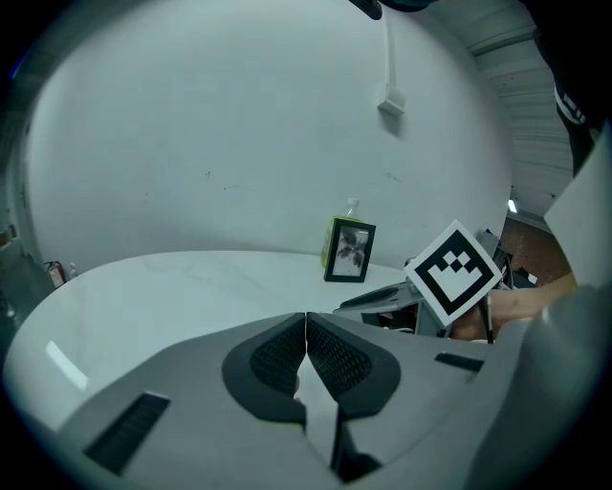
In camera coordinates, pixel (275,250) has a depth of 47cm.
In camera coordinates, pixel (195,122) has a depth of 30cm.
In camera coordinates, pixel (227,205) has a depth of 40cm.
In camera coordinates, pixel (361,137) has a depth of 39cm.
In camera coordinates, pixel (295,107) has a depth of 34cm.
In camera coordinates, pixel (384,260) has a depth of 56cm.
